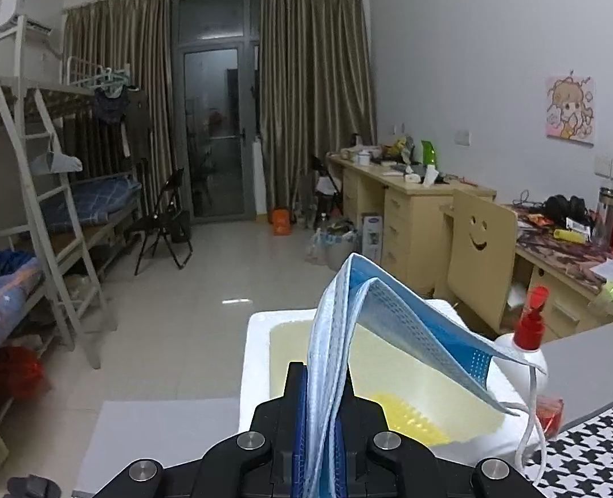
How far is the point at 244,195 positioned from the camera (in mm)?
3821

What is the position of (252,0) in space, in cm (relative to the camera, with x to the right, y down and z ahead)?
(-59.3, -270.8, 307.5)

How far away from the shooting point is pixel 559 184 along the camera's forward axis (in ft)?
4.257

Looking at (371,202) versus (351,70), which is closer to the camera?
(371,202)

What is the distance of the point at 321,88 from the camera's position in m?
3.400

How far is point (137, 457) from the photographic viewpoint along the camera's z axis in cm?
30.8

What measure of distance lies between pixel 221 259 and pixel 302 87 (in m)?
1.940

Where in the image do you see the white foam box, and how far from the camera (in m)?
(256, 341), 0.260 m

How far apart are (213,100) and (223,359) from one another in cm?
285.7

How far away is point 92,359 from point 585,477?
6.290 ft

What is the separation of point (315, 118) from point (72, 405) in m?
3.277

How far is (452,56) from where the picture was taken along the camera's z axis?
78.54 inches

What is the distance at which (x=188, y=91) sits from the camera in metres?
3.344

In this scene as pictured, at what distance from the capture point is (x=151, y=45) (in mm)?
2890

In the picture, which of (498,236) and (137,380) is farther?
(137,380)

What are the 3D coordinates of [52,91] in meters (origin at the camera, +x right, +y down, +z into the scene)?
(-1.528, -0.992, 1.550)

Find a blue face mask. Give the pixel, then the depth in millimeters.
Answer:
(405, 329), 119 millimeters

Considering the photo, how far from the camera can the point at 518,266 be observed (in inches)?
39.79

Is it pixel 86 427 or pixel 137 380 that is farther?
pixel 137 380
